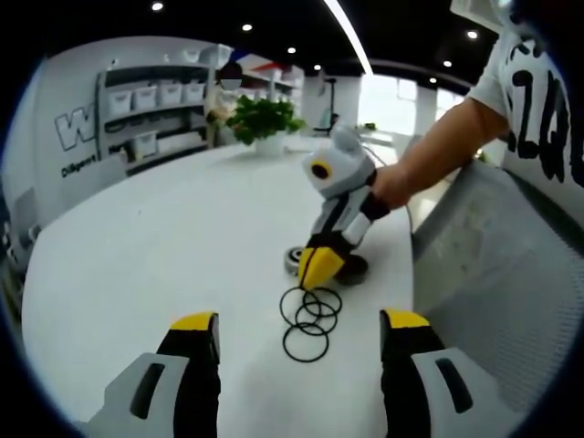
what depth is the surface at <440, 202> at
(in cm)
29
From the camera's viewpoint, is the surface at <350, 318> closer in than the surface at <347, 109>? Write 1 for yes and 0 for no.
1
How much distance separates the camera from the surface at <200, 299> in cm?
20
Judge whether the surface at <245, 78> lies more than 400 centimetres away from the camera. Write 1 for yes and 0 for no.
0
In this picture, how far from the camera is the surface at <394, 75> in cm?
334
